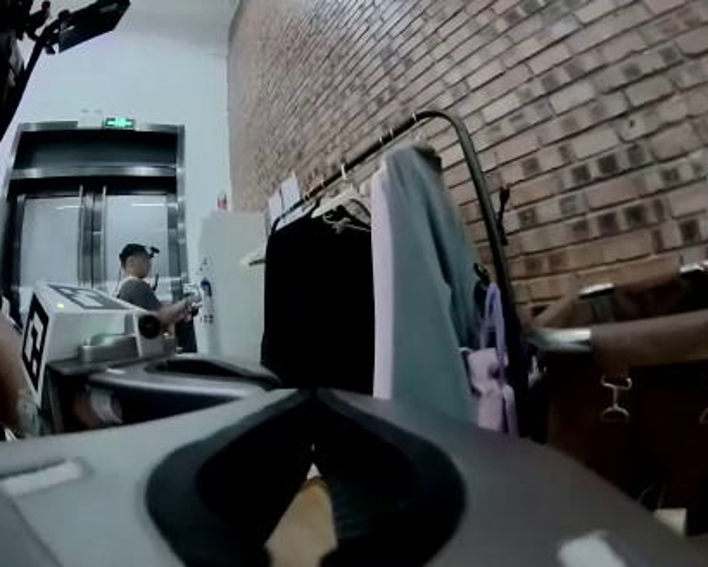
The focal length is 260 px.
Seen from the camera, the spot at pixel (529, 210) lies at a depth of sixty centimetres.
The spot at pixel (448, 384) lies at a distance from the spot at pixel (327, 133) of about one hundred twenty-five centimetres.
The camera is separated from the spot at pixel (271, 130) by one hundred sixty-eight centimetres.
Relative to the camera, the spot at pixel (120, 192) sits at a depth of one hundred ninety-six centimetres.
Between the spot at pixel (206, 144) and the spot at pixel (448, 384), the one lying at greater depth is the spot at pixel (206, 144).
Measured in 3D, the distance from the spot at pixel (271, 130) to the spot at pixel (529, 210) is one hundred seventy-eight centimetres.
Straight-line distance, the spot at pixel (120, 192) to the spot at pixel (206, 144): one hundred eleven centimetres.
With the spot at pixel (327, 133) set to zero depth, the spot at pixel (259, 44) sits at fifty-nine centimetres.
